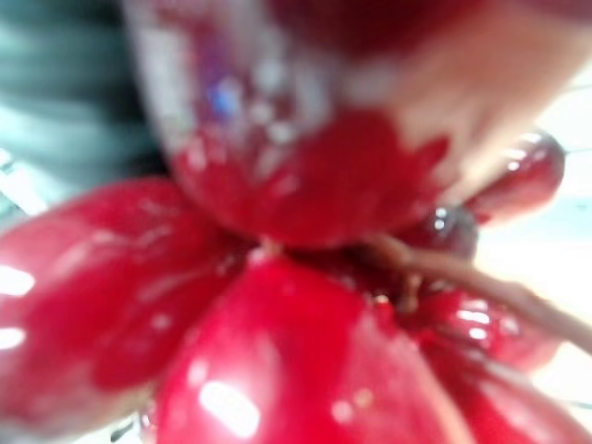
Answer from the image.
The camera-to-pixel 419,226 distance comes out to 3 inches.
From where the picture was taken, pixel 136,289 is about 2 inches away.
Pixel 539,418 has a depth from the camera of 2 inches.
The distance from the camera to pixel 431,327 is 3 inches.
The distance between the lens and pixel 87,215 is 2 inches.
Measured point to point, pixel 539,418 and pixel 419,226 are 2 inches apart.
